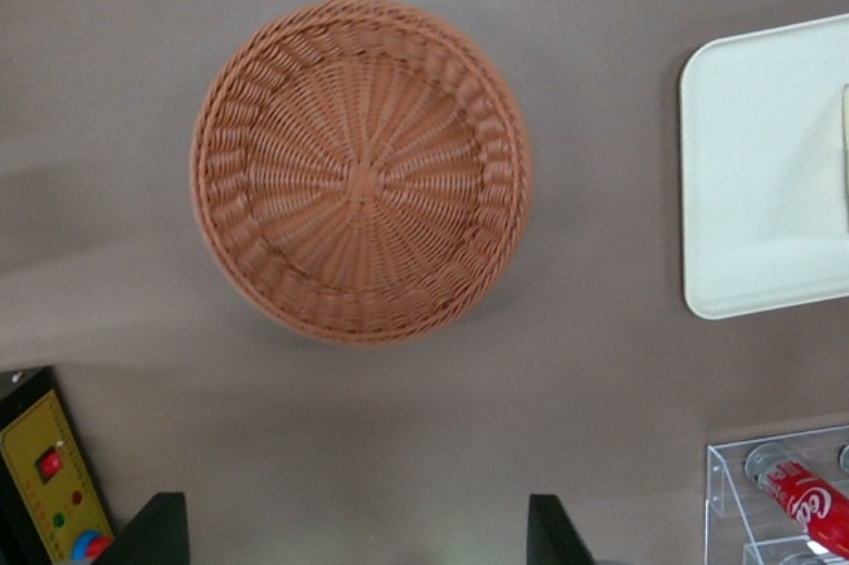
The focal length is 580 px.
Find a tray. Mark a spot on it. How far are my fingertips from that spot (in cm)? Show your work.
Where the fingertips would meet: pixel (362, 503), depth ≈ 16.3 cm
Tray: pixel (761, 161), depth ≈ 54.3 cm
Forward = object depth - fingertip depth = 54.3 - 16.3 = 38.0 cm
Right of the fingertips ≈ 34.9 cm
Down from the fingertips ≈ -20.0 cm
Straight-line distance = sqrt(forward^2 + right^2 + down^2) = sqrt(38.0^2 + 34.9^2 + (-20.0)^2) = 55.3 cm
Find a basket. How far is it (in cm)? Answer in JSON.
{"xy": [363, 170], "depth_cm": 53.5}
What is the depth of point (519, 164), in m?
0.49
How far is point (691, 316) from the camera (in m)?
0.60
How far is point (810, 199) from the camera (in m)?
0.56
